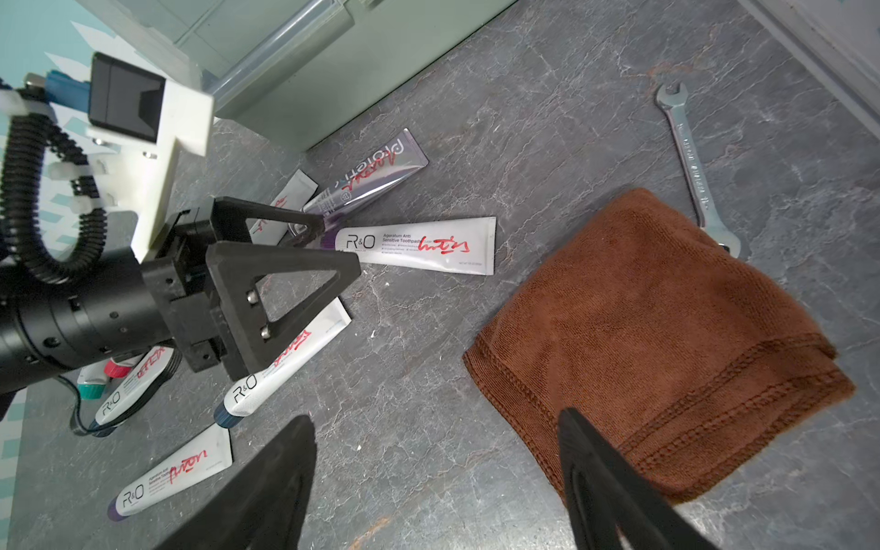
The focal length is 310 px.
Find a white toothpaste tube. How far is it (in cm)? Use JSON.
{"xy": [252, 390], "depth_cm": 31.2}
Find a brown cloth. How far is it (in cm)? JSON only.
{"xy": [649, 333], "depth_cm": 20.4}
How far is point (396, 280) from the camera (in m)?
0.31
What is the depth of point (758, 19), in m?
0.24
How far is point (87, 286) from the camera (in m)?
0.17
